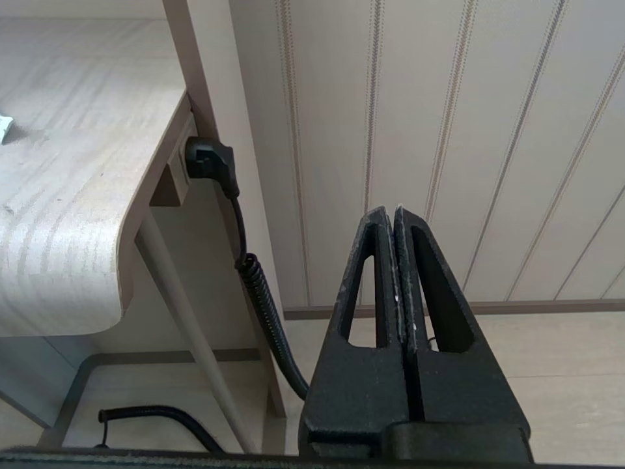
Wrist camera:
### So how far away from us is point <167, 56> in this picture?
Approx. 15.2 in

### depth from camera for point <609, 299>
Approx. 45.1 in

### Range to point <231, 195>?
Approx. 16.1 in

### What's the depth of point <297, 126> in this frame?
Approx. 29.3 in

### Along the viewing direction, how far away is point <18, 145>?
Approx. 11.9 in

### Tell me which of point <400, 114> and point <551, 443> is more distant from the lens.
Point <551, 443>

